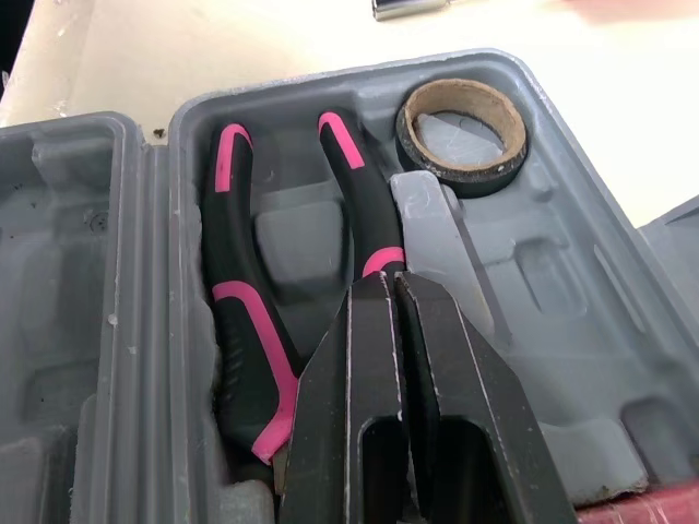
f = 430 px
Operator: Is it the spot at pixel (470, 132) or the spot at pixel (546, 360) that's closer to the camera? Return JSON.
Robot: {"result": "spot at pixel (546, 360)"}
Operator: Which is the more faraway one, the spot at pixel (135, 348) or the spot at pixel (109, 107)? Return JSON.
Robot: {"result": "spot at pixel (109, 107)"}
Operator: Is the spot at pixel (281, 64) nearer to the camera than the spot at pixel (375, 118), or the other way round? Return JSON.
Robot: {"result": "spot at pixel (375, 118)"}
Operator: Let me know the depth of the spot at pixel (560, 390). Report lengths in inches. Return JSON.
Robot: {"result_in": 3.8}
